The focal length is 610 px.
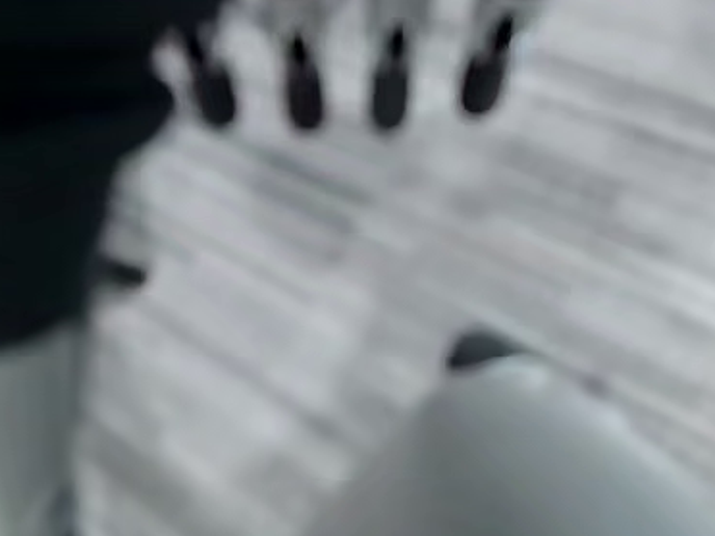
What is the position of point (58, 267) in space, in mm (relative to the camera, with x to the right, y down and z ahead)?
(-44, 0, 91)

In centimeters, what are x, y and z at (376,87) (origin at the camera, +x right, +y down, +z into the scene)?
(0.5, -4.8, 16.0)

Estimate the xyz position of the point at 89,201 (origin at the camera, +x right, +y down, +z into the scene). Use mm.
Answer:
(-38, -10, 86)

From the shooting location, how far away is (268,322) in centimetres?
66.9

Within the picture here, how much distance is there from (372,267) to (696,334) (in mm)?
311

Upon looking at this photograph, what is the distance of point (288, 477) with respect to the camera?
2.032ft

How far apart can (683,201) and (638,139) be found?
77 millimetres

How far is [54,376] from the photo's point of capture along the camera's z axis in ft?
0.358

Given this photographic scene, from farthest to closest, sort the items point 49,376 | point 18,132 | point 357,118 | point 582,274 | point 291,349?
point 357,118 > point 291,349 > point 582,274 > point 49,376 > point 18,132

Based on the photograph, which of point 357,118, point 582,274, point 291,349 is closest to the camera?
point 582,274

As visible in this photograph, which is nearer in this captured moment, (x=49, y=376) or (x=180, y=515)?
(x=49, y=376)

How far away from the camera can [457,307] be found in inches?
24.33

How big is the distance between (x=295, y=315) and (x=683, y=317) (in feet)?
1.241

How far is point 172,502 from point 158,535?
0.108 ft

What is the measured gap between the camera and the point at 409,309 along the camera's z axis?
630mm

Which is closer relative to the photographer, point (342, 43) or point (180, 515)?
point (180, 515)

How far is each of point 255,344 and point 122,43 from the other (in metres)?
0.608

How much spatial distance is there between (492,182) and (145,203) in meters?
0.424

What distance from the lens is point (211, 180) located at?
29.15 inches

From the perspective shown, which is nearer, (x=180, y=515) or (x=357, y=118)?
(x=180, y=515)

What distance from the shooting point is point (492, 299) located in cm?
61.0

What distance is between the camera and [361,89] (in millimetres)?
716

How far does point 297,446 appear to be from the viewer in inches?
24.62
